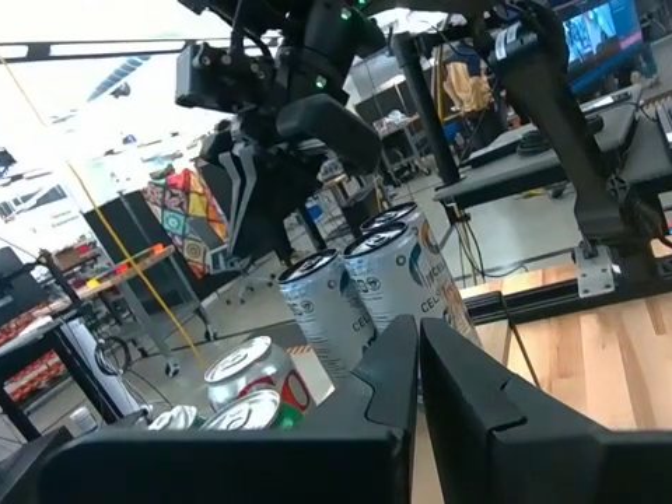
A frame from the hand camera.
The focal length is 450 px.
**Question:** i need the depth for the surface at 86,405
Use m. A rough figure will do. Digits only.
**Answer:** 3.32

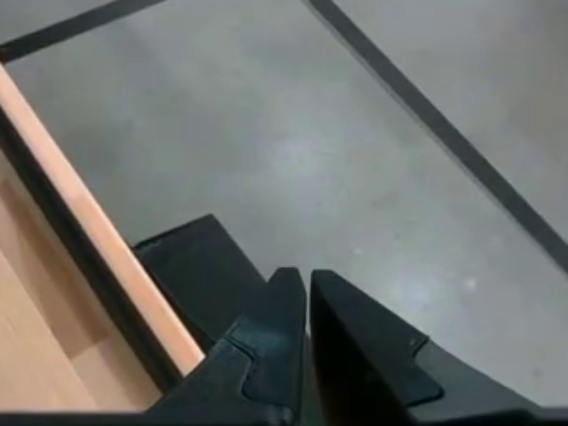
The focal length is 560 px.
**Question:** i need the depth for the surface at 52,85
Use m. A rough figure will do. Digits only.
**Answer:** 1.54

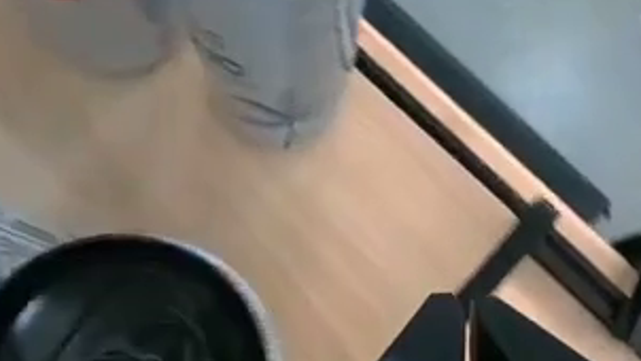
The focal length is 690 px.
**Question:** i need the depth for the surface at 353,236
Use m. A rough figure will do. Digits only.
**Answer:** 0.29

